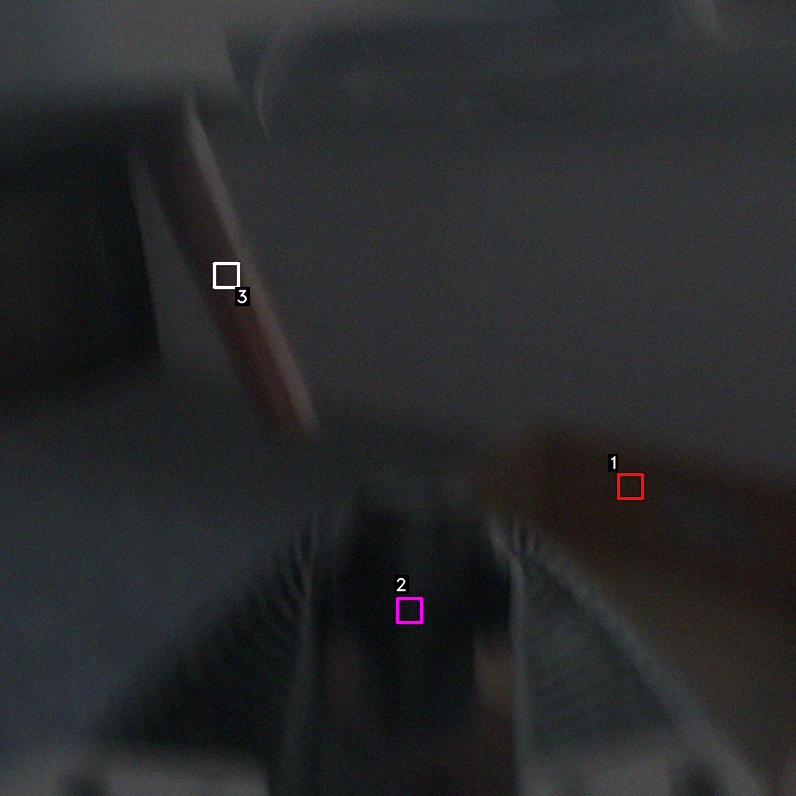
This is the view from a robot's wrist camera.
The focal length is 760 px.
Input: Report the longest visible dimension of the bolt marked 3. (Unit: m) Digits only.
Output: 0.051
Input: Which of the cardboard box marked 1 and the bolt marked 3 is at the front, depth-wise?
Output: bolt
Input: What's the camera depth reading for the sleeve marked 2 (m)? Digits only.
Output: 0.110
